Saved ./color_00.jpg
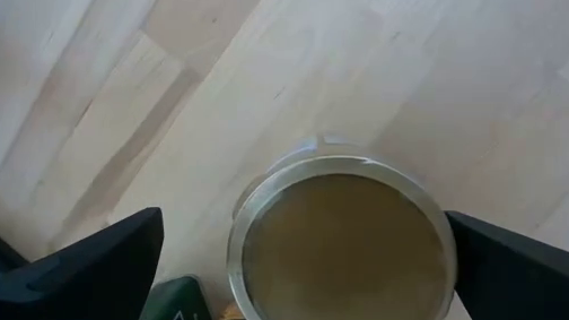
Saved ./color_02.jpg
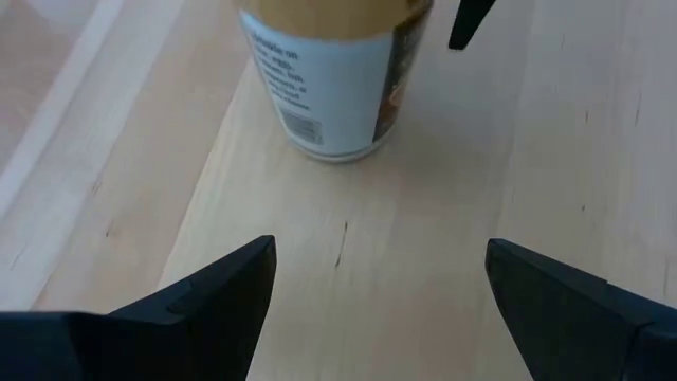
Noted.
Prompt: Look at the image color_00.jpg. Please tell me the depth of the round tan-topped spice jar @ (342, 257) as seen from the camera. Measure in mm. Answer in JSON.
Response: {"estimate_mm": 94}

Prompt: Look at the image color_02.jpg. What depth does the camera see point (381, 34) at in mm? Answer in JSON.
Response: {"estimate_mm": 87}

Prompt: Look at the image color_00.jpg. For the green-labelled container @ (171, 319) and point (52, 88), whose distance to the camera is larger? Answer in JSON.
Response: {"estimate": "point (52, 88)"}

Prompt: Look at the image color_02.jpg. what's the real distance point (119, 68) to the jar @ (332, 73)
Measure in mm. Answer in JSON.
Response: {"estimate_mm": 144}

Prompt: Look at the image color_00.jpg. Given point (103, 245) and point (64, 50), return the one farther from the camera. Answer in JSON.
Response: {"estimate": "point (64, 50)"}

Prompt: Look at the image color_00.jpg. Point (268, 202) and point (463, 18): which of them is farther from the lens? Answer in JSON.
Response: {"estimate": "point (463, 18)"}

